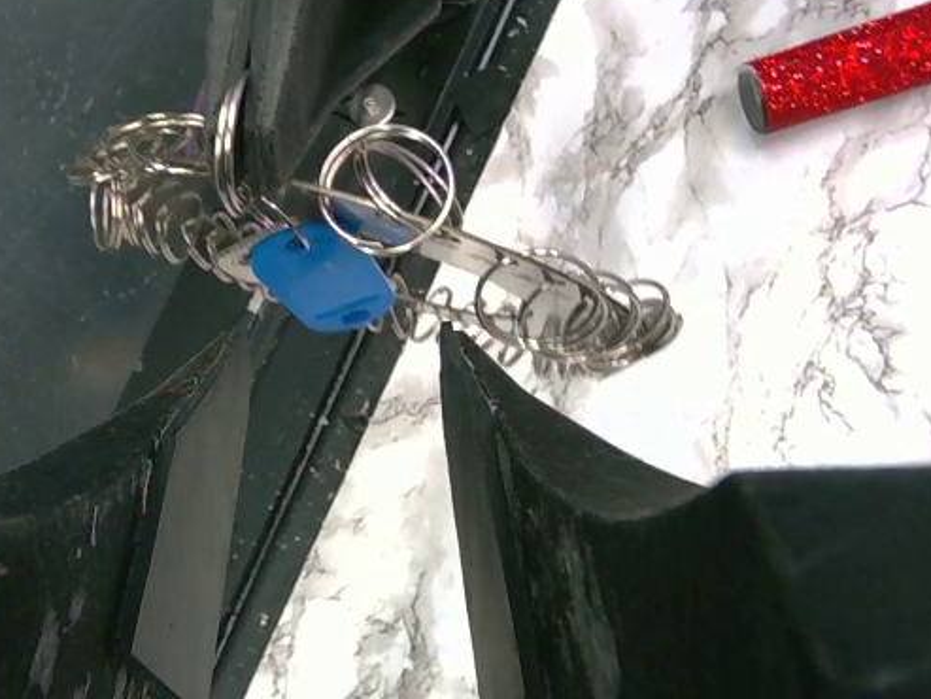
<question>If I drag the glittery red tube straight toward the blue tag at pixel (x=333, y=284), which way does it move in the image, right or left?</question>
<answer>Left.</answer>
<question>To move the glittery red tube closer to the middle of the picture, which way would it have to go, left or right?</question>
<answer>Left.</answer>
